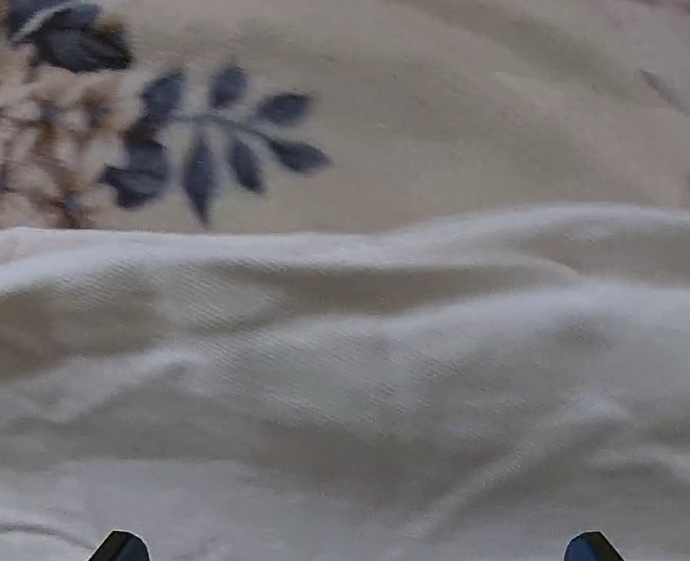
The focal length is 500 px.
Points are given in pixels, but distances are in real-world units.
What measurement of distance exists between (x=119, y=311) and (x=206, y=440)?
0.051m

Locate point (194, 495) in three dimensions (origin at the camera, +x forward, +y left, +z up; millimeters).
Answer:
(141, 48, -66)

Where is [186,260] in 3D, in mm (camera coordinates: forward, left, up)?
(150, 49, 7)

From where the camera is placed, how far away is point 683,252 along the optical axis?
132mm

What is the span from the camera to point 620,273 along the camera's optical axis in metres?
0.134

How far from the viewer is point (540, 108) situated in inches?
5.67

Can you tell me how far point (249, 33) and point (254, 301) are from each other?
0.097 metres

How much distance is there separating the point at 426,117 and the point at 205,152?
0.232 ft

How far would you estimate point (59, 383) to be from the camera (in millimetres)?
149

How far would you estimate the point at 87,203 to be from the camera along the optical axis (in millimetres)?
161

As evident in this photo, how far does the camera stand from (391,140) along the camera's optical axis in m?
0.149

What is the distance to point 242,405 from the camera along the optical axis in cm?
13.9

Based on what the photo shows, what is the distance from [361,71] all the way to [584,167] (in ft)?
0.247

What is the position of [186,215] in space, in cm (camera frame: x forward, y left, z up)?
(15.5, 5.1, 2.2)

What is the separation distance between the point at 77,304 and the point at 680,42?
0.770 ft

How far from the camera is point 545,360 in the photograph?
129 mm

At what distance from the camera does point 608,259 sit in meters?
0.135

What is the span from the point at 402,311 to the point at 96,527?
5.05 inches
